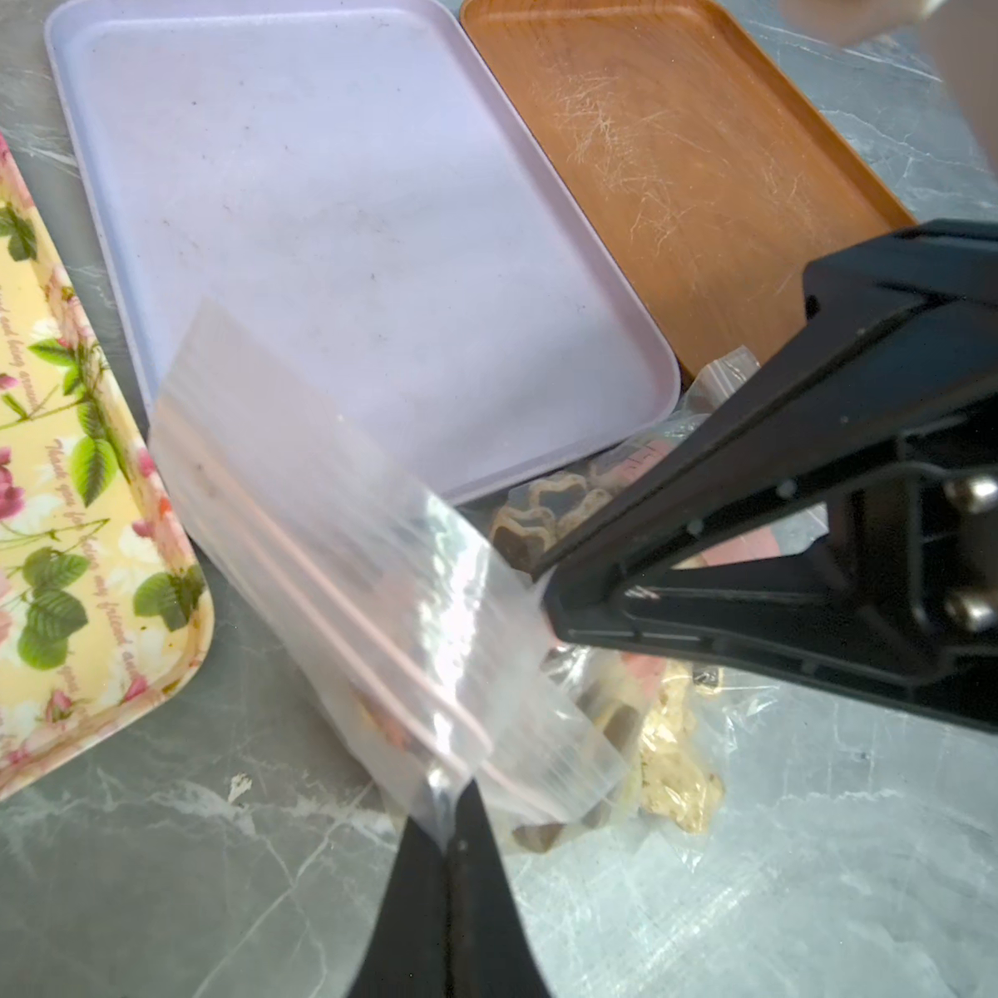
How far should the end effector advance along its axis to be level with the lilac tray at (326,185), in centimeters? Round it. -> 25 cm.
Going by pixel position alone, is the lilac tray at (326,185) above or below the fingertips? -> Above.
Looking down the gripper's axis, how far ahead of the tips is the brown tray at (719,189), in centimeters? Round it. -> 32 cm.
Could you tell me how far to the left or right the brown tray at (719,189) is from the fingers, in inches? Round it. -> Right by 6 in.
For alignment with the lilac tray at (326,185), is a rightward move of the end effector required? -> No.
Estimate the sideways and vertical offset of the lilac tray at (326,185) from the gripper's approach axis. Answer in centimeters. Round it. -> Left by 6 cm and up by 9 cm.
